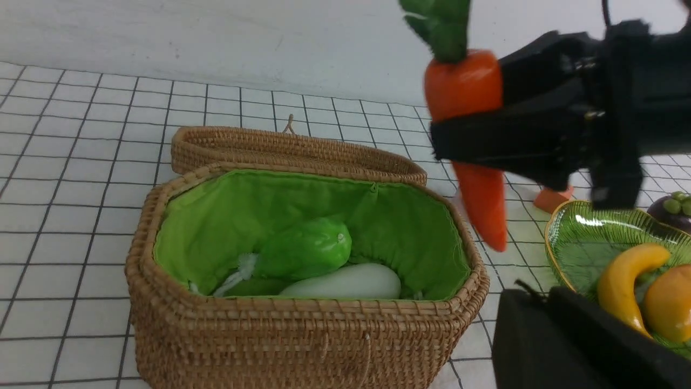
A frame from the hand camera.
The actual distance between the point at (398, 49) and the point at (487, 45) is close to 14.3cm.
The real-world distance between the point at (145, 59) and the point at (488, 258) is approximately 54.2cm.
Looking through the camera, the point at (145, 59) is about 69.6cm away.
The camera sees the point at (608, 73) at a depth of 23.0cm.
